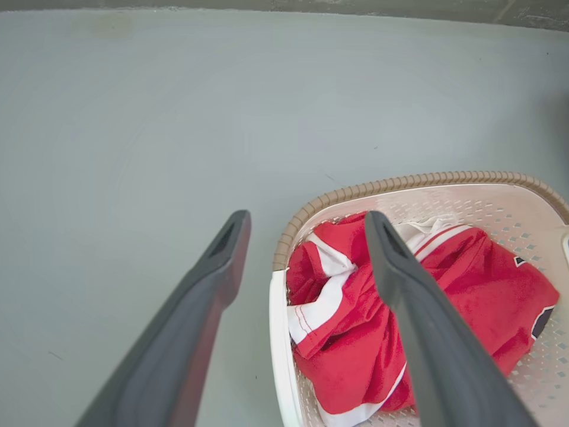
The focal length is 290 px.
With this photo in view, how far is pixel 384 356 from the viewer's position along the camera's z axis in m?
0.247

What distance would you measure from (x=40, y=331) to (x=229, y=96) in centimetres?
35.3

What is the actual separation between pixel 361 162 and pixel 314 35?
0.752 ft

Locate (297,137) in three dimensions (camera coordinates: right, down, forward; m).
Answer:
(0.018, -0.105, 0.394)

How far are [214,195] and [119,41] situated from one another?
0.274m

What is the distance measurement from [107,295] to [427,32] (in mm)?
622

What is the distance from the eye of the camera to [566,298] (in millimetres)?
240

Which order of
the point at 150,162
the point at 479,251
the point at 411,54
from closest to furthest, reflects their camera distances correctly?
1. the point at 479,251
2. the point at 150,162
3. the point at 411,54

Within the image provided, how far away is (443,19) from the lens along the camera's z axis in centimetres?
49.2

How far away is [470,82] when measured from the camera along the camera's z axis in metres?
0.457

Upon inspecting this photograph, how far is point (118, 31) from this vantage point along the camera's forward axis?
410mm

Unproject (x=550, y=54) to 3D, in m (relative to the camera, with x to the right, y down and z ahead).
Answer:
(0.518, -0.309, 0.503)

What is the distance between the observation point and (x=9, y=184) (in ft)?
1.112

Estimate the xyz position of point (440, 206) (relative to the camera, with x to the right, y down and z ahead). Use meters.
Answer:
(0.169, -0.008, 0.304)

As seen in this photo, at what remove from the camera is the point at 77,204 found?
13.44 inches

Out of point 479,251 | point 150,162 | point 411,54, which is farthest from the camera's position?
point 411,54

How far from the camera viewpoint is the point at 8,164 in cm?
34.5

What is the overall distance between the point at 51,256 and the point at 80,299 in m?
0.060

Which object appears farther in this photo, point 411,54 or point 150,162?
point 411,54

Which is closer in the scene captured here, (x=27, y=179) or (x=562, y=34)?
(x=27, y=179)

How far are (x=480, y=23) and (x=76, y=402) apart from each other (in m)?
0.827

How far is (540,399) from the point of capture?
0.230 metres

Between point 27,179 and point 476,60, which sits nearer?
point 27,179
